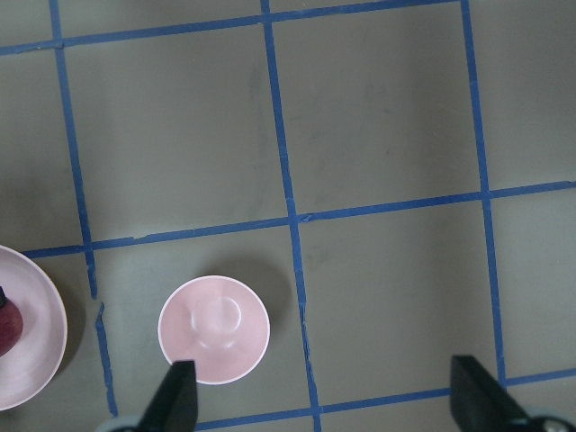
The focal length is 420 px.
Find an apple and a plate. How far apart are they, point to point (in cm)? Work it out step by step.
Apple: at (11, 317), depth ≈ 47.3 cm
Plate: at (29, 366), depth ≈ 49.1 cm
Offset in the image plane ≈ 6.4 cm
Depth offset = 49.1 - 47.3 = 1.8 cm
Distance = √(offset in the image plane² + depth offset²) = √(6.4² + 1.8²) = 6.6 cm
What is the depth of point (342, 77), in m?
0.493
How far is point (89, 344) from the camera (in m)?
0.498
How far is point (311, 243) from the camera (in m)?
0.502
